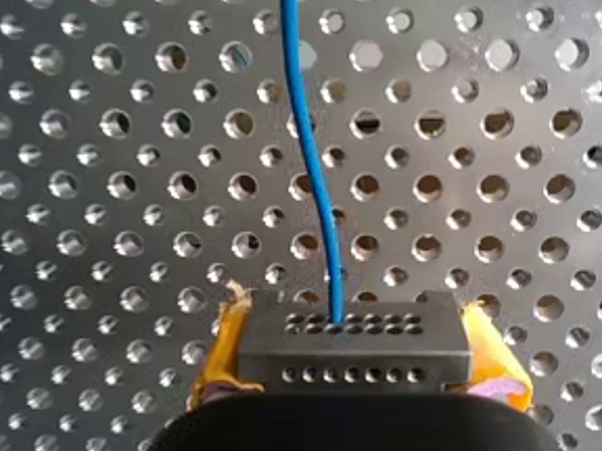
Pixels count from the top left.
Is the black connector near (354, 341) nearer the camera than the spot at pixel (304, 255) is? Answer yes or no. yes
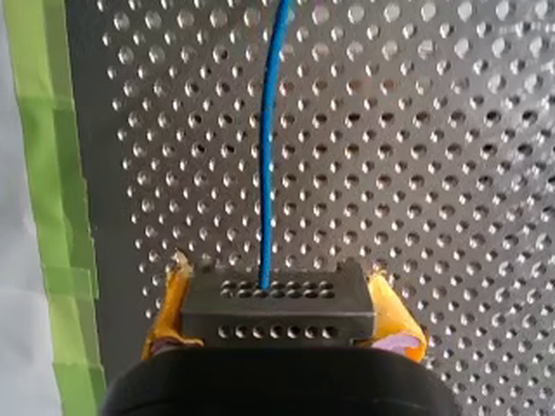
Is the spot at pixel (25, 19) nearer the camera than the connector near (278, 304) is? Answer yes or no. no
